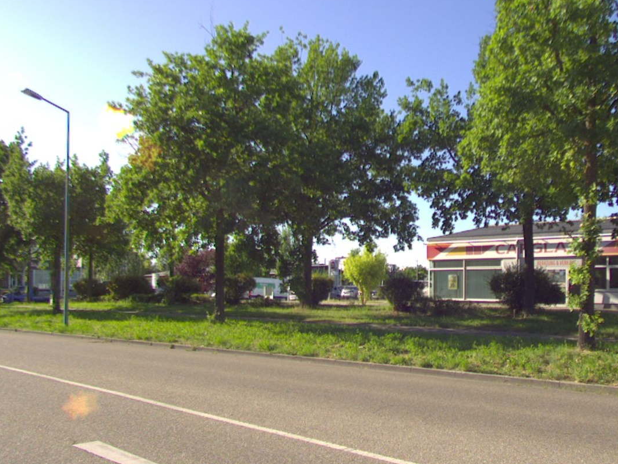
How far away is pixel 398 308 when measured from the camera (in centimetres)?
2593

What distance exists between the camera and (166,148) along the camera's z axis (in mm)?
17590

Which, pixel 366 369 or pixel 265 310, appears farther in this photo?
pixel 265 310

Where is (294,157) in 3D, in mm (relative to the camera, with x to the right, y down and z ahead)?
(-450, -2448, 20299)

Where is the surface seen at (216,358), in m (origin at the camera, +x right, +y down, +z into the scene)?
(-2.22, 3.01, 14.26)

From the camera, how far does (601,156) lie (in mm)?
11491

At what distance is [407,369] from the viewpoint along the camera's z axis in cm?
1143

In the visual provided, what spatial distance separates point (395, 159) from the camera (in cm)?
2811

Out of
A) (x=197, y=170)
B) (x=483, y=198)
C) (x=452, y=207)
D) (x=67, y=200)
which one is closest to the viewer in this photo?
(x=197, y=170)

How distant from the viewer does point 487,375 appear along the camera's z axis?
10.3 meters

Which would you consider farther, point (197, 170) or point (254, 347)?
point (197, 170)

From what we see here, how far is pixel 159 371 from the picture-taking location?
38.6 feet

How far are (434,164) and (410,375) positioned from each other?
41.9 feet

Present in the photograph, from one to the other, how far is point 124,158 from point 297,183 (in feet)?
28.3

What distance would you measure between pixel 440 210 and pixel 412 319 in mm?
4568

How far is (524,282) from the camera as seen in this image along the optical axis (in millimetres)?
21475

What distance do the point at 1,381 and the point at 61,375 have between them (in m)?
0.99

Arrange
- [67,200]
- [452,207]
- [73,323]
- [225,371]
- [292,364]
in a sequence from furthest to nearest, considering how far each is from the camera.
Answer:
[67,200] → [73,323] → [452,207] → [292,364] → [225,371]

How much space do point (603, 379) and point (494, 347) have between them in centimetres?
335

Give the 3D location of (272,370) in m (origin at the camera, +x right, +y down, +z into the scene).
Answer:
(-0.74, 2.77, 11.95)

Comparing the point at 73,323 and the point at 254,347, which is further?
the point at 73,323

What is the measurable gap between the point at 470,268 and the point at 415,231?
611 centimetres

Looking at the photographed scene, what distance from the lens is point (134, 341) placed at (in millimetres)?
18297
